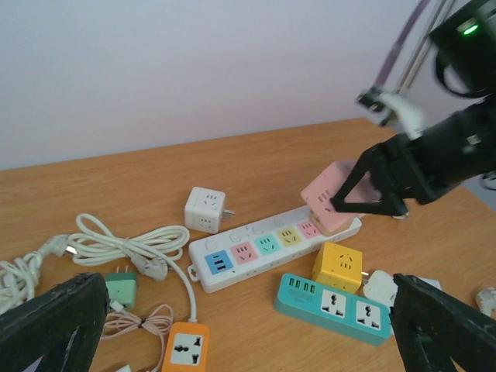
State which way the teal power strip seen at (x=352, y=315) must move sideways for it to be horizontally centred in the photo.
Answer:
left
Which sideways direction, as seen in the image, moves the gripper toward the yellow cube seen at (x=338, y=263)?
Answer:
right
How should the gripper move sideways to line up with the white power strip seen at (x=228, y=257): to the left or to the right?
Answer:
left
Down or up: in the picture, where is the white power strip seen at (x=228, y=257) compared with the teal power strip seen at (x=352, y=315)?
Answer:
up
